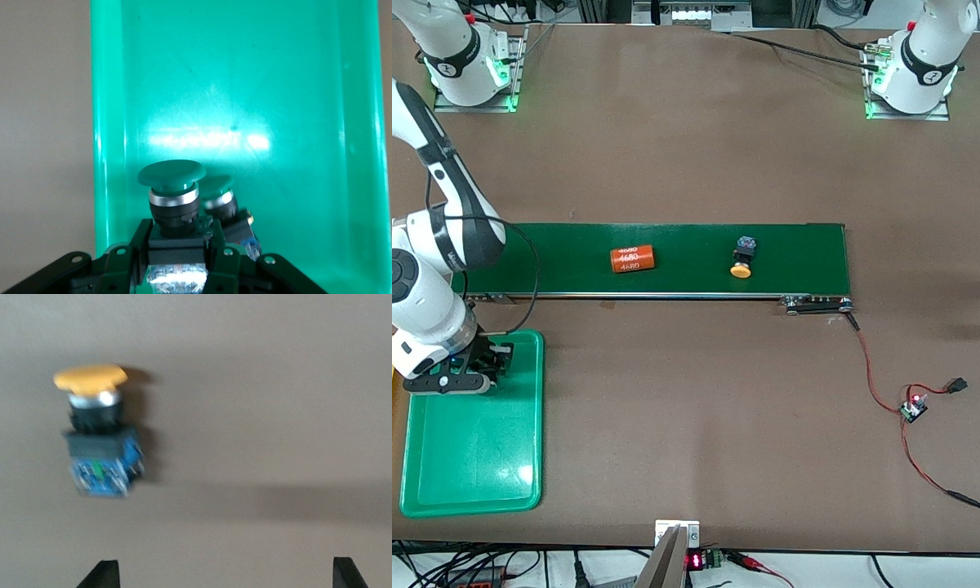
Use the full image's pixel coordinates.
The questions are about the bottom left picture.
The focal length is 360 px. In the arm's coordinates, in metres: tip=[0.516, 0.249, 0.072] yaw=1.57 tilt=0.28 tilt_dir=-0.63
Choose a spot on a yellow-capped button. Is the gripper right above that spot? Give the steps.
Yellow-capped button: at (98, 431)
Going straight down, the gripper lands at: (255, 486)
Error right in the image ~ -0.090 m
Error up in the image ~ 0.044 m
Image right, in the arm's axes = (cos(yaw), sin(yaw)) = (cos(1.57), sin(1.57)) = (0.001, 1.000)
Image up, in the arm's axes = (-sin(yaw), cos(yaw)) = (-1.000, 0.001)
Move = error right * image right + error up * image up = -0.090 * (0.001, 1.000) + 0.044 * (-1.000, 0.001) = (-0.044, -0.090) m
Target = tip + move = (0.516, 0.249) + (-0.044, -0.090) = (0.472, 0.159) m
Distance to move = sqrt((-0.044)**2 + (-0.090)**2) = 0.100 m
Lined up (within 0.02 m)? 0.100 >= 0.02, so no
